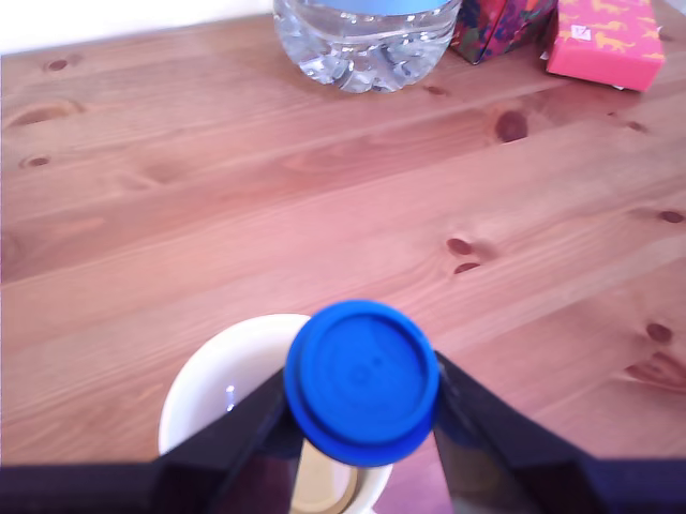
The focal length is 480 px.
Query: What distance is pixel (x=486, y=380) from the camera at (inches)? Answer in a sentence.
Result: It's about 11 inches away.
Query: Checking: how far is pixel (x=170, y=142) from pixel (x=265, y=440) (inches)? Tell me briefly.
Result: About 12 inches.
Query: What's the distance from my viewpoint to pixel (x=75, y=40) (inches)? Answer in a sentence.
Result: I'd estimate 16 inches.
Query: Give me the depth of pixel (x=265, y=440). Use inches. Tell me briefly.
Result: Somewhere near 3 inches.
Query: 9 inches — is pixel (x=187, y=40) closer than that to the camera? (Y/N)
Result: N.
Query: Find the distance between pixel (x=209, y=282) and the camera. Use inches. Answer in a sentence.
Result: I'd estimate 11 inches.
Query: Where along the depth axis is pixel (x=170, y=142), counting from the camera (inches)? Tell me briefly.
Result: Roughly 14 inches.
Query: Tell me how far into the scene pixel (x=415, y=101) sits, measured from the camera. Use inches. Answer in a sentence.
Result: It's about 16 inches away.
